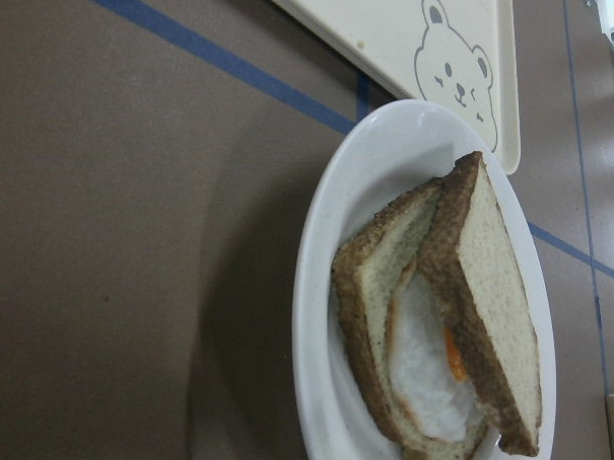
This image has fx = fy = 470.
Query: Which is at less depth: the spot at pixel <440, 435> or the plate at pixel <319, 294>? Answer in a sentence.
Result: Of the spot at pixel <440, 435> and the plate at pixel <319, 294>, the one in front from the camera's view is the plate at pixel <319, 294>.
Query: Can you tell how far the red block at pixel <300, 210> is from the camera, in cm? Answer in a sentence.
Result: This photo doesn't show any red block.
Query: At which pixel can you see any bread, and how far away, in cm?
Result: <492, 304>, 20.1 centimeters
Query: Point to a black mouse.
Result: This image doesn't seem to have a black mouse in it.
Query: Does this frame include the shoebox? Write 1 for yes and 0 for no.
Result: 0
